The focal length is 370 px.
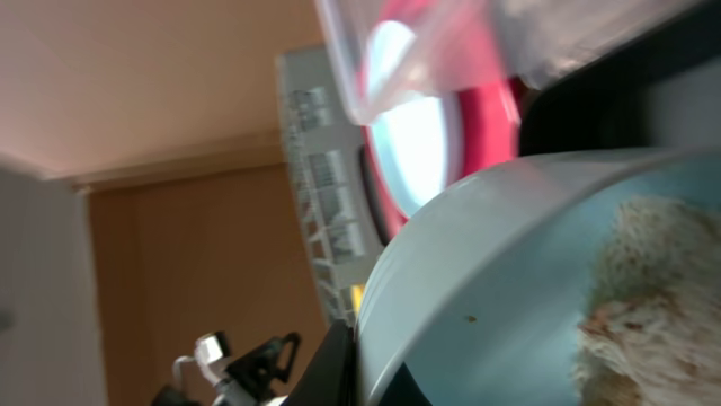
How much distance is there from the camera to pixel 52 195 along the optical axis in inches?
39.78

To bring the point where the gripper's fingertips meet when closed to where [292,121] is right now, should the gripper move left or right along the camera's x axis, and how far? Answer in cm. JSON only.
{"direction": "left", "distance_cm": 9.3}

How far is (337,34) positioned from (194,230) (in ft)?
3.45

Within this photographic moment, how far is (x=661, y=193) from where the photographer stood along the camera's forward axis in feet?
0.32

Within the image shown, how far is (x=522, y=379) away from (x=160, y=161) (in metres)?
1.14

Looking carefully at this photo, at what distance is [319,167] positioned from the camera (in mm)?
503

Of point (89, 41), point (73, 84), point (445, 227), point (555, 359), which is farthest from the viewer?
point (73, 84)

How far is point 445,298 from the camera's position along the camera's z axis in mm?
62

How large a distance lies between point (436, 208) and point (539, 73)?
0.13 metres

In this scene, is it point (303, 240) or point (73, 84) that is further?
point (303, 240)

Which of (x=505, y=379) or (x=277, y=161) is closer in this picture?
(x=505, y=379)

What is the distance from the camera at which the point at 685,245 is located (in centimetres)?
9.9

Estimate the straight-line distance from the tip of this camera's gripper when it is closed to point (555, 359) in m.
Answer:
0.09

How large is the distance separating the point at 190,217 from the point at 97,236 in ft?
0.92

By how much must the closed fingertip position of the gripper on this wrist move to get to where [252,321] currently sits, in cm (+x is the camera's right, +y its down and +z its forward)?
(-30.6, 31.7, 97.6)

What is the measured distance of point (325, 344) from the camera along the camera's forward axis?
0.08m

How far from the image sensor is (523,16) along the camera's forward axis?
17.5 cm

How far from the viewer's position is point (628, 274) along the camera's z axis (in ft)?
0.35

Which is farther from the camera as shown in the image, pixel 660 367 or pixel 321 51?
pixel 321 51

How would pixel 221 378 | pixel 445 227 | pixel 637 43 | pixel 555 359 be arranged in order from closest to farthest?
pixel 445 227
pixel 637 43
pixel 555 359
pixel 221 378

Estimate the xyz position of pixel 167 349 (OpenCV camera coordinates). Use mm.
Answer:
(-549, 425, 1049)

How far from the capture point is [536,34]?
0.554 ft

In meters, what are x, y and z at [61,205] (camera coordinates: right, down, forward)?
(-0.844, 0.011, 1.032)

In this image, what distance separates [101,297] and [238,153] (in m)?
0.58

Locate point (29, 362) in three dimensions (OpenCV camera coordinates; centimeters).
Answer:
(-82.8, 40.6, 91.7)

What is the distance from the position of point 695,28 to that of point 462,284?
0.11 meters

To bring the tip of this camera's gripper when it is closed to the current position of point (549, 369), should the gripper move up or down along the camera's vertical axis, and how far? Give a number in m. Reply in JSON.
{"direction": "down", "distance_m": 0.028}
